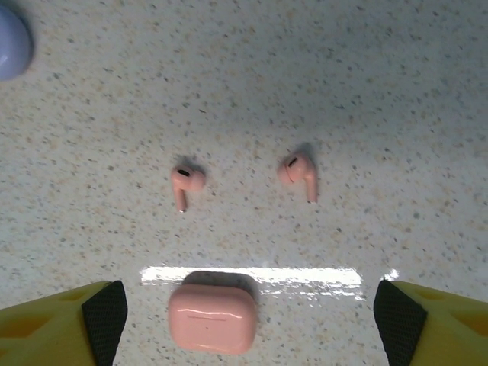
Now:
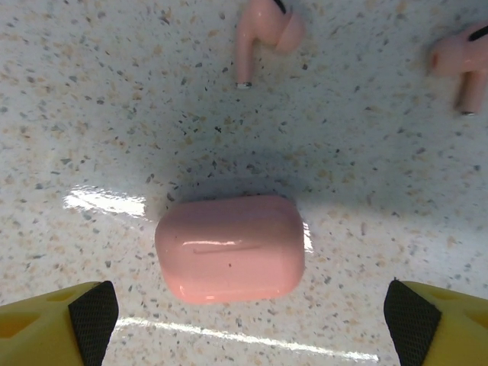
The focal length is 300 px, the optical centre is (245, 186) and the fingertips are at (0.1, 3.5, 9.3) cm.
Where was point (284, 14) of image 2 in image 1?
[188, 176]
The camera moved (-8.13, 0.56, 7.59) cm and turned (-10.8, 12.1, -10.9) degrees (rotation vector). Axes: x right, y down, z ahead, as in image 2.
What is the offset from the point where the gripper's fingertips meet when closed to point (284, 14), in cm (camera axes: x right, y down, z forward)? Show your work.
Same point in image 1: (188, 176)
Lens distortion: small
Without the rotation = (188, 176) rotated by (10.8, -12.1, 10.9) degrees = (125, 98)
Shift in x = 125 - 284 = -159 px
Pixels from centre = 125 - 245 = -120 px
Depth = (focal length * move right - pixels from centre * move ahead) / shift = (300 * (-8.13) - (-120) * 7.59) / (-159) = (-2439 - (-910.8)) / (-159) = -1528.2 / (-159) = 9.6 cm
Right of the camera = (x - centre x) * depth / focal length = (284 - 245) * 9.6 / 300 = 1.2 cm
Down from the camera = (y - centre y) * depth / focal length = (14 - 186) * 9.6 / 300 = -5.5 cm
Offset = (right, down, depth) - fingertips = (1.2, -5.5, 9.6) - (0.1, 3.5, 9.3) = (1.1, -9.0, 0.3) cm
Between the fingers? no
